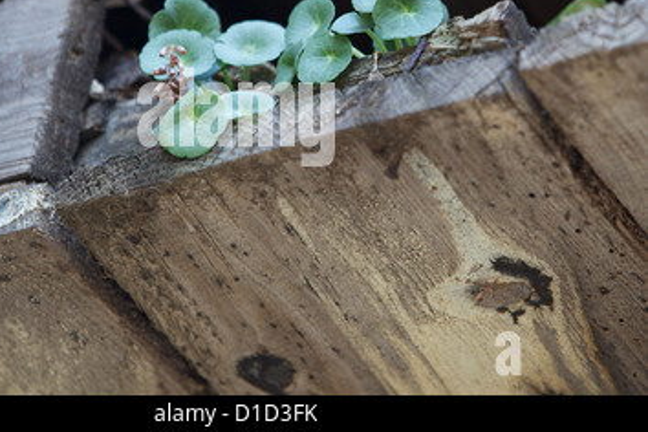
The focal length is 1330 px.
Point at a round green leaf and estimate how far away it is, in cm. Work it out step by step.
Position in the image: (191, 57)
Edge pixels: (140, 55), (213, 50)
Apparent size = √((213 − 140)² + (55 − 50)²) = 73 px
Physical size ≈ 3.8 cm
Distance from the camera = focal length × physical size / apparent size = 1330 × 3.8 / 73 = 69.2 cm
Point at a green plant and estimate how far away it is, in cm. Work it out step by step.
Position in the image: (264, 44)
Edge pixels: (158, 88), (440, 0)
Apparent size = √((440 − 158)² + (88 − 0)²) = 295 px
Physical size ≈ 14.8 cm
Distance from the camera = focal length × physical size / apparent size = 1330 × 14.8 / 295 = 66.7 cm
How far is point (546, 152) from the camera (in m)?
0.610
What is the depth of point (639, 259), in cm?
63.3
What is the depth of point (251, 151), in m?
0.640
